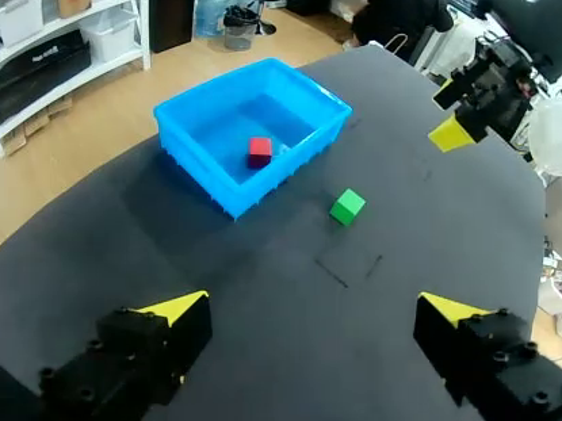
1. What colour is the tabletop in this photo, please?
The tabletop is dark grey.
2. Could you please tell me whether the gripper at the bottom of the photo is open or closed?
The gripper is open, with its two fingers well apart.
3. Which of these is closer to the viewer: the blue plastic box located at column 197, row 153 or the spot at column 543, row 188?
The blue plastic box located at column 197, row 153.
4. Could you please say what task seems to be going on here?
Putting small cubes into a bin
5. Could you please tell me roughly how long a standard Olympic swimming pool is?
50 metres
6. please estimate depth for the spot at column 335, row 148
Approx. 17.3 inches.
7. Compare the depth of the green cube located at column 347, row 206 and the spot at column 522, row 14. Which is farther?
The green cube located at column 347, row 206.
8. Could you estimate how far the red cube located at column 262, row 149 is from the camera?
Approx. 14.2 inches.
